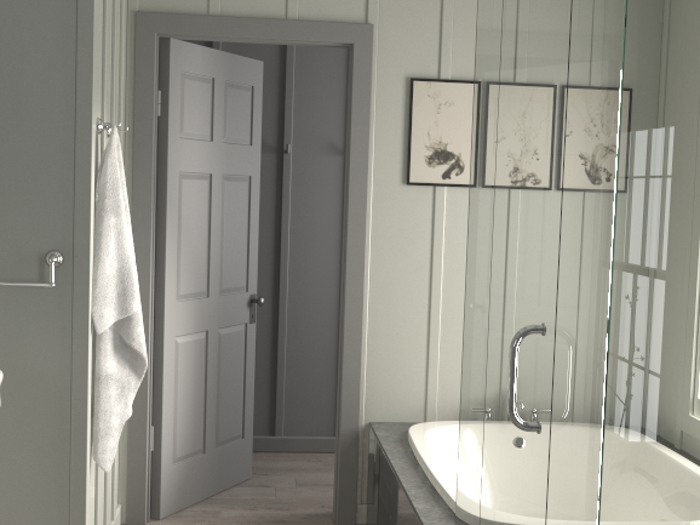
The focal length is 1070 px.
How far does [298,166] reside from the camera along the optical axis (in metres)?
5.93

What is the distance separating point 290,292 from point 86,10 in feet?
8.92

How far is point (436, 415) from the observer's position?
4.76 m

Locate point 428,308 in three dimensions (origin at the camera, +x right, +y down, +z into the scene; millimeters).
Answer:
(345, 204, 4729)

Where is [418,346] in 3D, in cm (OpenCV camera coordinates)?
(30, 37, 473)

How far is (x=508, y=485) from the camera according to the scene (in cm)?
248

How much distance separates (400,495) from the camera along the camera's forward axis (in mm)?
3786

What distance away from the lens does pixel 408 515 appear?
3.58m

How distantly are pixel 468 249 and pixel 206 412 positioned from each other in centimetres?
237

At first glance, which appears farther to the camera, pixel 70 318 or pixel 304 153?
pixel 304 153

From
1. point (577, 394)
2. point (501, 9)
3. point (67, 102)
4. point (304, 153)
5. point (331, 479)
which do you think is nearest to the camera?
point (577, 394)

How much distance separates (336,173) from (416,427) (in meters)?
1.91

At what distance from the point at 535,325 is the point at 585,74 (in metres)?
0.53

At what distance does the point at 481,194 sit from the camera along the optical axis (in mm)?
2854

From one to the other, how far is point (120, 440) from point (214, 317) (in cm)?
75

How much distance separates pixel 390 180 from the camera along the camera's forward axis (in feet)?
15.3

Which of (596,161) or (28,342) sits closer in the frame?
(596,161)

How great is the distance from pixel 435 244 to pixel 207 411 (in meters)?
1.34

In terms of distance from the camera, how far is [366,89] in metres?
4.61

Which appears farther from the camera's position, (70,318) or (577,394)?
(70,318)

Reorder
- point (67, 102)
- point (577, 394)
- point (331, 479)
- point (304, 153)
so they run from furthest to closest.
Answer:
point (304, 153), point (331, 479), point (67, 102), point (577, 394)

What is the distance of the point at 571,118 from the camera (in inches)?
81.8

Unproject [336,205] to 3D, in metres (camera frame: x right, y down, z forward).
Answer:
(-0.08, -0.32, 5.97)
